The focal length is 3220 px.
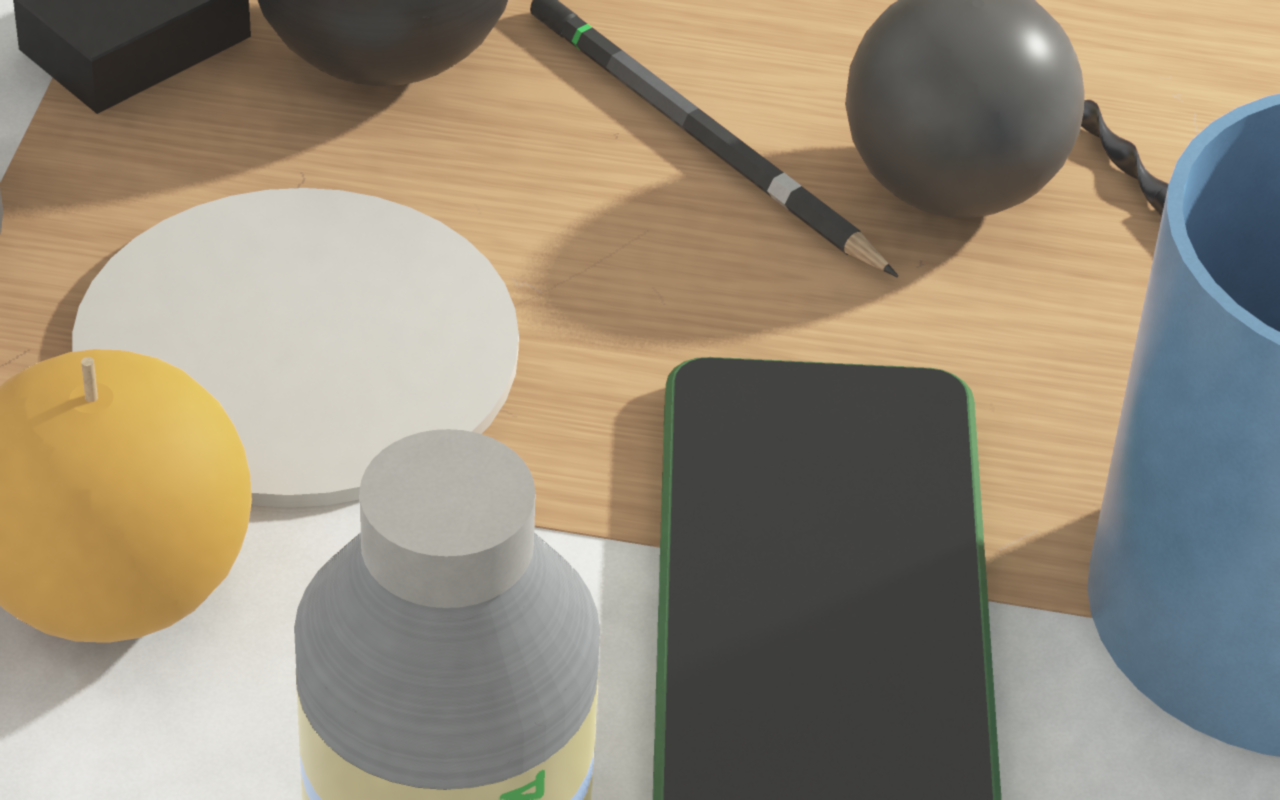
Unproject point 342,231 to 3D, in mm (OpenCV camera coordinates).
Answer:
(-70, -40, 761)

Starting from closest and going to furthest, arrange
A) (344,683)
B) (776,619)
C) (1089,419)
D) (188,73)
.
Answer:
(344,683) < (776,619) < (1089,419) < (188,73)

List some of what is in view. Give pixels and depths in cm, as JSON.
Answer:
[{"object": "ball", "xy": [964, 103], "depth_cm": 74.0}, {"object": "coaster", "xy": [314, 328], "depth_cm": 73.7}]

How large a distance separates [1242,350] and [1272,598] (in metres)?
0.060

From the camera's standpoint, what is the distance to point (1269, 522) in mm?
622

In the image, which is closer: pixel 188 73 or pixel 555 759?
pixel 555 759

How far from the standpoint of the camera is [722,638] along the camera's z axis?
2.199ft

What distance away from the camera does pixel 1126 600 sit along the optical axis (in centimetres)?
66.8

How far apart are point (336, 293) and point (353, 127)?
65 mm

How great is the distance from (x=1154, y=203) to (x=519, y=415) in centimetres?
17.0

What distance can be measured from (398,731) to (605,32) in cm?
31.2

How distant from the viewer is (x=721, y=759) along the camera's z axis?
0.647 m

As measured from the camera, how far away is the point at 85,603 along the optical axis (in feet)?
2.110

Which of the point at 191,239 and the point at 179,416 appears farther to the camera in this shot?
the point at 191,239

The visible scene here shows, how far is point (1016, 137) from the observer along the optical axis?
744 millimetres

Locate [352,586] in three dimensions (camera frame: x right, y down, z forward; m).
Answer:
(-0.050, 0.032, 0.559)

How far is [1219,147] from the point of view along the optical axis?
2.101 ft

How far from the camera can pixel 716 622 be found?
0.673 m
